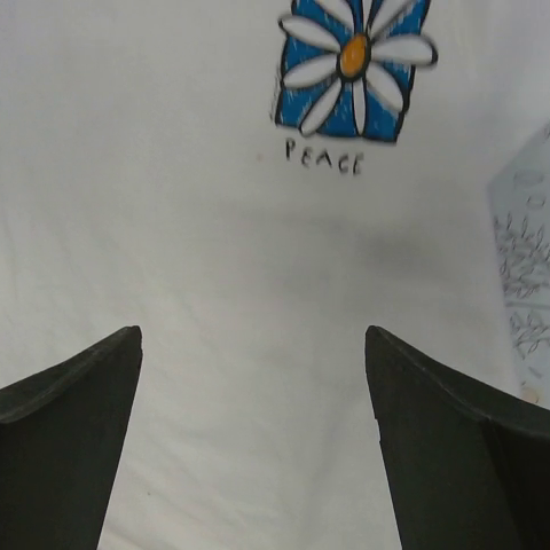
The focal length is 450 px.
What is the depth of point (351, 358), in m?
0.253
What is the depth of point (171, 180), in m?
0.271
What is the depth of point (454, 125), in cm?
20.2
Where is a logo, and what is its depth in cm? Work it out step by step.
Position in the image: (353, 54)
Endpoints: (281, 65), (415, 72)
Size in the image = √((415 - 281)² + (72 - 65)²) = 134 px
Actual size ≈ 6.5 cm
Depth = focal length · actual size / size in the image = 450 · 6.5 / 134 = 21.8 cm
